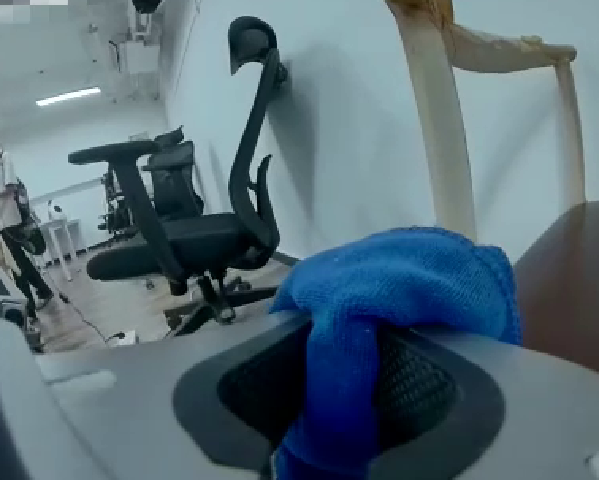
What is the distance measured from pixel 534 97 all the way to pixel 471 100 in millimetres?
129

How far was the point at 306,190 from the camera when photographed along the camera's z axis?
995 millimetres

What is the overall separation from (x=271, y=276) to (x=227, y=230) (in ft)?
2.569

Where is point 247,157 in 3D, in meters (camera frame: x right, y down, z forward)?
(-0.155, -0.234, 0.672)

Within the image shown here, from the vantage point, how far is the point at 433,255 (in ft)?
0.269

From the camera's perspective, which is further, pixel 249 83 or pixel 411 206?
pixel 249 83

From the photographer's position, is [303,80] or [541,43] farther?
[303,80]

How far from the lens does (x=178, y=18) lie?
78.31 inches

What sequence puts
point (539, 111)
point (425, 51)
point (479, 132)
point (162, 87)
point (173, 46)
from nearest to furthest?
1. point (425, 51)
2. point (539, 111)
3. point (479, 132)
4. point (173, 46)
5. point (162, 87)

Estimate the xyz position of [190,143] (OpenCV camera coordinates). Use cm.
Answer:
(-97.5, -80.6, 195.4)

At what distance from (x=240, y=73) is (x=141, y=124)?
5229mm

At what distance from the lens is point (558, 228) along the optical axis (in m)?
0.196

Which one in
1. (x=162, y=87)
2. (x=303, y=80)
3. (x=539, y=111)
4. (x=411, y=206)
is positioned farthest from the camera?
(x=162, y=87)

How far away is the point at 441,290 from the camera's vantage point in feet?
0.250

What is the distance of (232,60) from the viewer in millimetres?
742

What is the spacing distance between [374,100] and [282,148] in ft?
1.831

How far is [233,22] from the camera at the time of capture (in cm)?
58.1

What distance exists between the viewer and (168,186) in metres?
1.921

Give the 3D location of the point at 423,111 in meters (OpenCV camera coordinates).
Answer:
(0.076, -0.079, 0.122)

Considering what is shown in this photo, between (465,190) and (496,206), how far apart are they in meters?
0.411

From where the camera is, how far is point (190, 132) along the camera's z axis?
2739mm

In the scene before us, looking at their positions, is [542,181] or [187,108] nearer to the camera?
[542,181]

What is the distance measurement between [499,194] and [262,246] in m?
0.677
